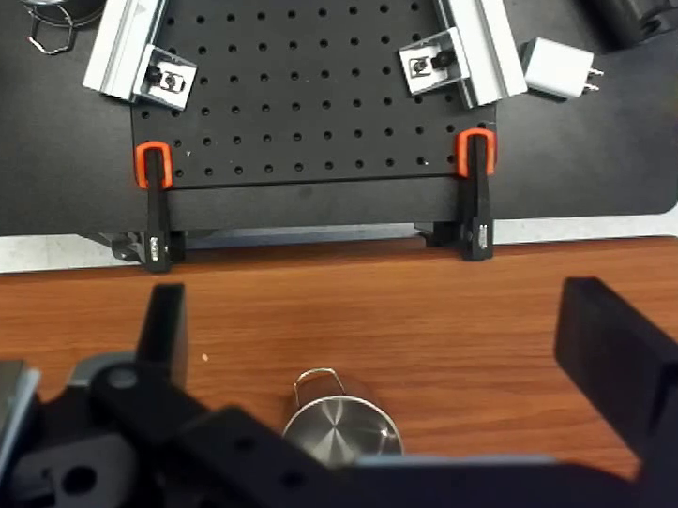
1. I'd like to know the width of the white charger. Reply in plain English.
Maybe 5.5cm.
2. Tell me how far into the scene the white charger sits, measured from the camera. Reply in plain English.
Looks like 56.4cm.
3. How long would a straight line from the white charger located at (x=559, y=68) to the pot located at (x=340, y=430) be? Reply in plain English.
It comes to 34.8cm.
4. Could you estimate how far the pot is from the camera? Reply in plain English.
Roughly 57.2cm from the viewpoint.
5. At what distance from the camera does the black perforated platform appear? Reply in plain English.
Roughly 57.9cm from the viewpoint.
